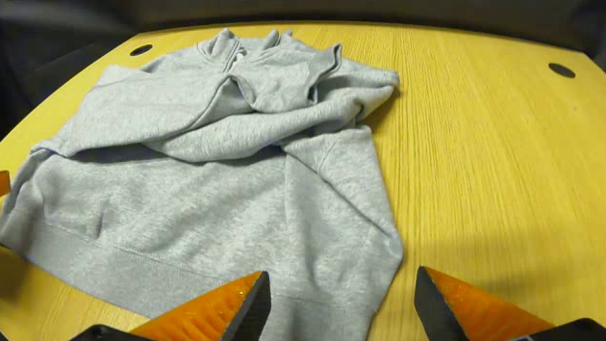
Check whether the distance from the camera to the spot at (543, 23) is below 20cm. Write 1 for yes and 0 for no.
0
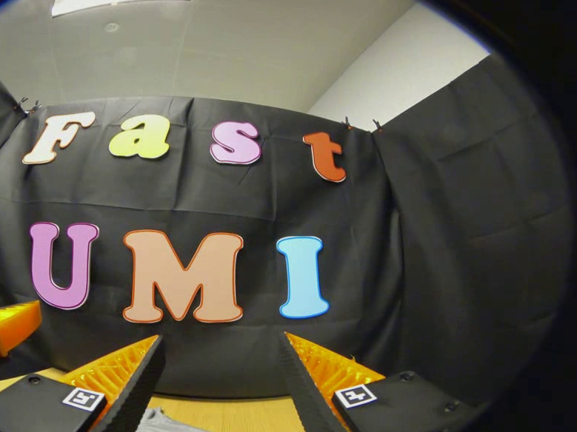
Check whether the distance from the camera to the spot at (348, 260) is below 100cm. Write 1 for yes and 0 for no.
1
